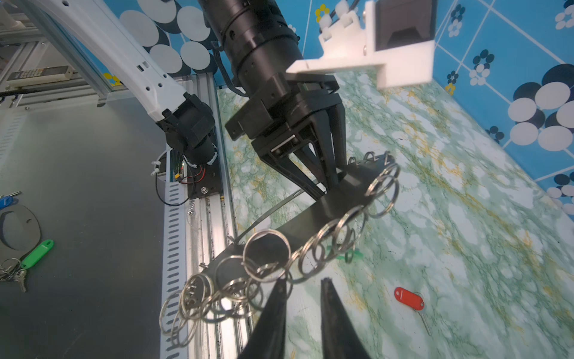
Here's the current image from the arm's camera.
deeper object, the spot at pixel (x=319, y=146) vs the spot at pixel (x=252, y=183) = The spot at pixel (x=252, y=183).
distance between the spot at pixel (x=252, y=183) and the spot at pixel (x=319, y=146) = 13.1 inches.
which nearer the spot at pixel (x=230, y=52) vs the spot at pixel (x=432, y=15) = The spot at pixel (x=432, y=15).
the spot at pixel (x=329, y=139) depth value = 6.1 inches.
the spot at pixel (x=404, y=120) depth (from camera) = 22.7 inches.
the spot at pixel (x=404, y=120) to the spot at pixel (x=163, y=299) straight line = 26.4 inches.
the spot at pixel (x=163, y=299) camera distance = 13.3 inches.
